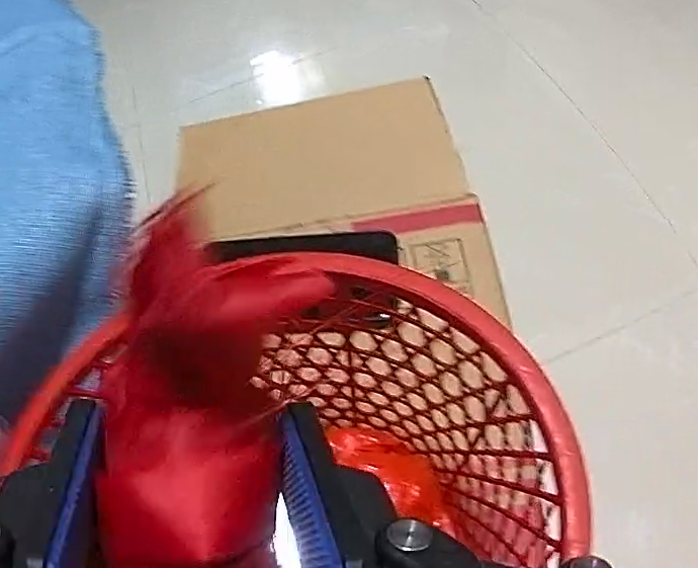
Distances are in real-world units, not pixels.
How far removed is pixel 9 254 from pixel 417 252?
0.264 metres

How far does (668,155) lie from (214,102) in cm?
89.8

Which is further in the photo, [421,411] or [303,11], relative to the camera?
[303,11]

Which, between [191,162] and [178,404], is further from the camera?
[191,162]

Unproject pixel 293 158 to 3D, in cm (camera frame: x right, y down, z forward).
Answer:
(-4.2, -9.8, 48.1)

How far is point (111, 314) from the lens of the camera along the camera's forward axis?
297 millimetres

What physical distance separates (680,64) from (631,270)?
1.714ft

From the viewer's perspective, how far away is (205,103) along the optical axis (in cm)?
124.1

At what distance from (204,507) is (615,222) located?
0.950 meters

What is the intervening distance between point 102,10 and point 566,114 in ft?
4.308

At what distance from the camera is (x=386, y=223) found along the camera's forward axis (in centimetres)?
43.6

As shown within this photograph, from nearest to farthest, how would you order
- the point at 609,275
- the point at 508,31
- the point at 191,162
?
the point at 191,162 < the point at 609,275 < the point at 508,31

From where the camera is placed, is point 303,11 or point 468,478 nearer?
point 468,478

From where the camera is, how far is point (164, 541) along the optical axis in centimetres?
8.5

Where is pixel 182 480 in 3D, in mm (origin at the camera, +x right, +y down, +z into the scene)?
(-24, 29, 87)

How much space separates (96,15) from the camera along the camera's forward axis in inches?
61.62

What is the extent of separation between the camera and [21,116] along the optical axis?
29.2 cm

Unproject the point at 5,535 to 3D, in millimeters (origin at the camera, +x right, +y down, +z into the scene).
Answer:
(-39, 31, 61)

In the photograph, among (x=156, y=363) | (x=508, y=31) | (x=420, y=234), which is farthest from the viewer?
(x=508, y=31)

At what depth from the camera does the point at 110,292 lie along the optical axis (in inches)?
11.73

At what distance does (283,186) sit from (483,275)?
0.166m

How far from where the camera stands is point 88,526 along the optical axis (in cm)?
8.2

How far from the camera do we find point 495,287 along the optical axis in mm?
404
